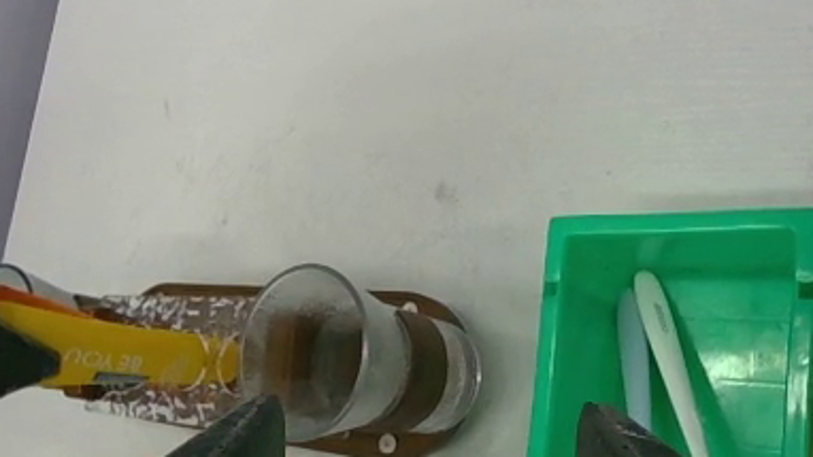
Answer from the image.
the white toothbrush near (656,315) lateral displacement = 111 millimetres to the right
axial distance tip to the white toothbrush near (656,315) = 191 millimetres
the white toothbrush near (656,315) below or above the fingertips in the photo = above
